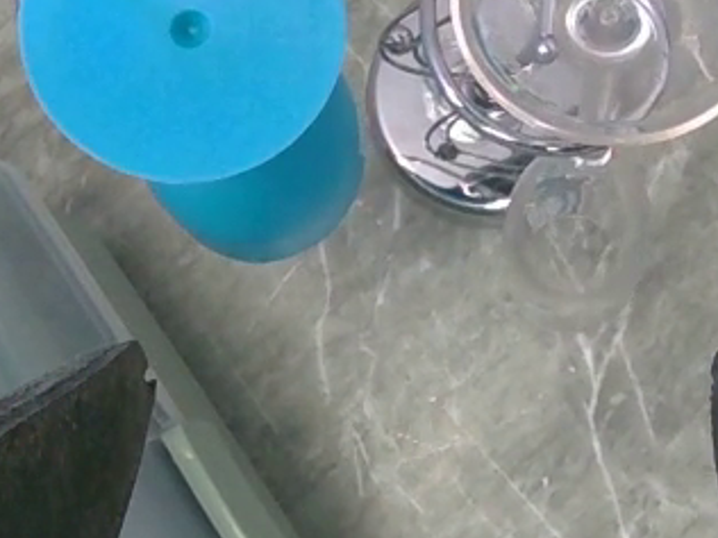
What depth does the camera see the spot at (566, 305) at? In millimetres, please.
538 millimetres.
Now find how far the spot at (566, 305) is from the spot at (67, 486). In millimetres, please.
I'd say 441 millimetres.
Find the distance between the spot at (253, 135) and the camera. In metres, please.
Its depth is about 0.231 metres.
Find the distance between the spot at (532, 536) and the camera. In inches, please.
That's 20.6 inches.
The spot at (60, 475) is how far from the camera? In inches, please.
Roughly 4.8 inches.
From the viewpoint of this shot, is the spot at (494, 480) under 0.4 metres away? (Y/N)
N
